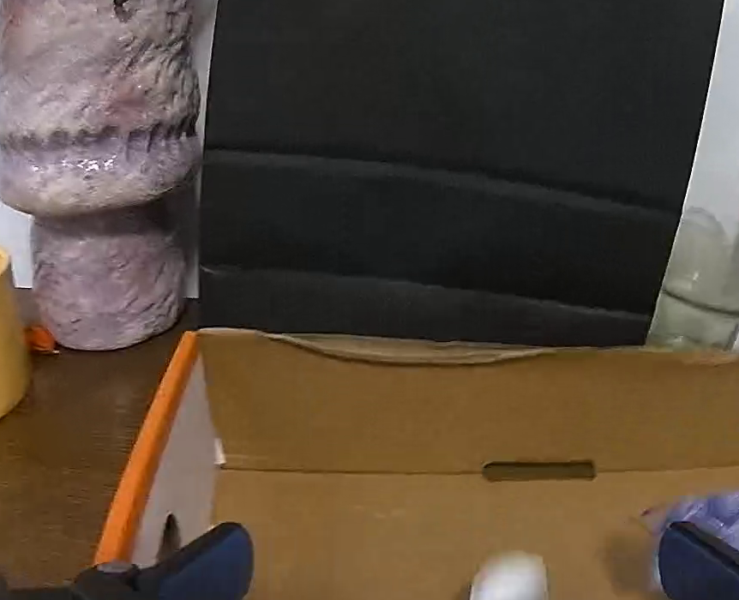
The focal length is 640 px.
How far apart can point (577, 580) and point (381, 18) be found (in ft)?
0.895

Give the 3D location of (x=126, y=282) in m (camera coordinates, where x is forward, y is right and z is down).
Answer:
(0.372, -0.149, -0.013)

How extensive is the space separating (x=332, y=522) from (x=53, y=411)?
0.175 meters

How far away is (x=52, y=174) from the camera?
0.317 m

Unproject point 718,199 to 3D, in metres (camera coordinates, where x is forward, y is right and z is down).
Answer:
(0.422, 0.255, -0.081)

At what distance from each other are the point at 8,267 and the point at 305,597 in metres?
0.234

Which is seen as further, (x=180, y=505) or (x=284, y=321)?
(x=284, y=321)

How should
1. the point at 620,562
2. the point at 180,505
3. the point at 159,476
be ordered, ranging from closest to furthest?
the point at 159,476 → the point at 180,505 → the point at 620,562

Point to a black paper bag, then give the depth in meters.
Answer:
(460, 80), 0.302 meters

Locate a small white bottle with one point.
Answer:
(508, 597)

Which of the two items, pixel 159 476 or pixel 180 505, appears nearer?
pixel 159 476

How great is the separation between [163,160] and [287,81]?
8.9 cm

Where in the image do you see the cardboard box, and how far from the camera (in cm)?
(151, 447), 18.8 cm

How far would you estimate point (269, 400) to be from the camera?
0.897 feet

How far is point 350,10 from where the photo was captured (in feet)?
0.968

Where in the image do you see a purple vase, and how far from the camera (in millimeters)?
(95, 138), 317 millimeters

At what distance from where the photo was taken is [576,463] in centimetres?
29.8

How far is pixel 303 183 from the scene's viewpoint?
32.8cm

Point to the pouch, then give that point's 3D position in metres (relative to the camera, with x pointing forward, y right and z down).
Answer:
(727, 516), at (0.194, 0.127, 0.076)

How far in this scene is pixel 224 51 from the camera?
30.4cm

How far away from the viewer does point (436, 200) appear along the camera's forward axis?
0.326 metres

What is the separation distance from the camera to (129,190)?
0.334 metres
